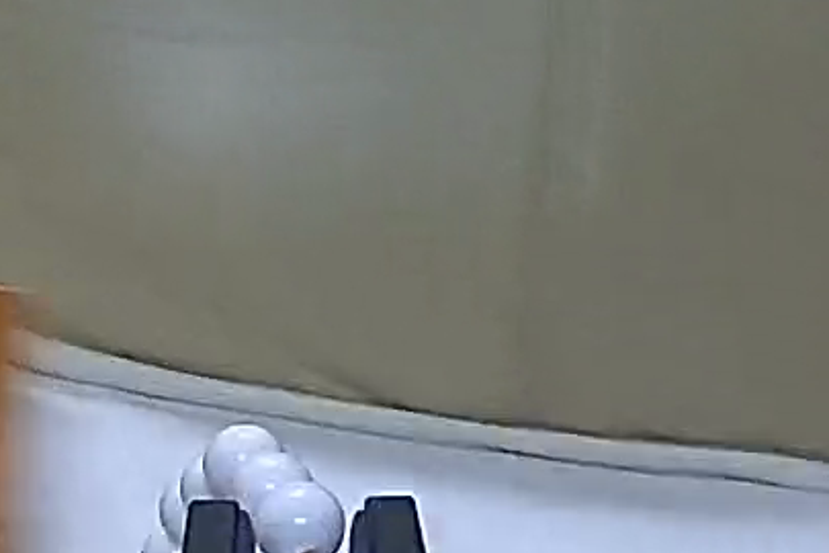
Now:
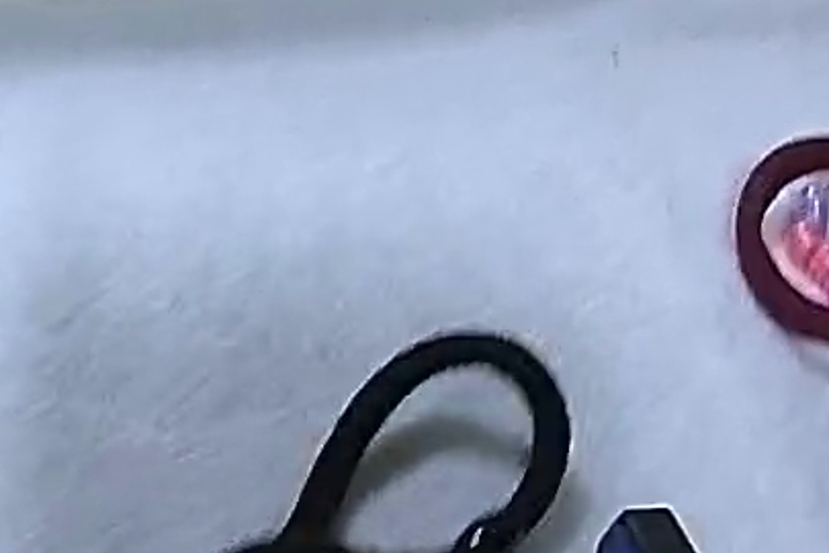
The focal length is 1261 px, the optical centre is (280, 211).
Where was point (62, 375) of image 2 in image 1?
out of view
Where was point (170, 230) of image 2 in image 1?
out of view
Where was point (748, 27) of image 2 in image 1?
out of view
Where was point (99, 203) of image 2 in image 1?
out of view
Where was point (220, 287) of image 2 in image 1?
out of view
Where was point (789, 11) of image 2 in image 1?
out of view
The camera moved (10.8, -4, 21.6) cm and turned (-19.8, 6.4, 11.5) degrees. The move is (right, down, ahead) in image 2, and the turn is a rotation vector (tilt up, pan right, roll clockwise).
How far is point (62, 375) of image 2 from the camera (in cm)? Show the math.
In image 1: out of view, so can't triangulate
Depth ≈ 18.7 cm
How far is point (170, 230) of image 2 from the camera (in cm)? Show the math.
In image 1: out of view, so can't triangulate
Depth ≈ 21.4 cm
